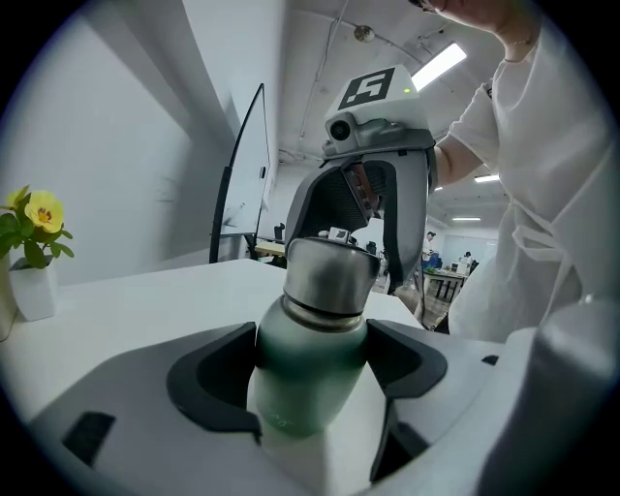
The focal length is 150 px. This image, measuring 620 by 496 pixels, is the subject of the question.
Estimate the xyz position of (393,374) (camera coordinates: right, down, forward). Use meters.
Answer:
(0.049, 0.073, 0.062)

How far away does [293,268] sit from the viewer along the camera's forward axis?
0.282 ft

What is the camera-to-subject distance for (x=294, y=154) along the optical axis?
14.024 feet

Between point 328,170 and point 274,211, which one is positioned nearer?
point 328,170

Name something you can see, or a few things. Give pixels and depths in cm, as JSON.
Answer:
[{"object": "green bottle", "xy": [310, 339], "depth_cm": 7.3}]

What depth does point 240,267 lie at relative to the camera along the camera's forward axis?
0.485 metres

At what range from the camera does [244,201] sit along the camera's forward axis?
39.87 inches

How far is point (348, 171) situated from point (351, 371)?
0.533ft

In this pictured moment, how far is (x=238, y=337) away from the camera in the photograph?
7.7 cm

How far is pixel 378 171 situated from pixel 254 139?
3.659ft

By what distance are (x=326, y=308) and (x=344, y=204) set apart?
0.363 ft

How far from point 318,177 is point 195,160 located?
3.436 feet

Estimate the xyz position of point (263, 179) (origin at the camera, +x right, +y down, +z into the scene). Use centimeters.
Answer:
(-55.2, -81.2, 157.9)

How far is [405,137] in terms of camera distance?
0.284 ft

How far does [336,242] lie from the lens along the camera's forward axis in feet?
0.251

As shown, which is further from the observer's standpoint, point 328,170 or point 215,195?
point 215,195

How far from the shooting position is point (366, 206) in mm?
156
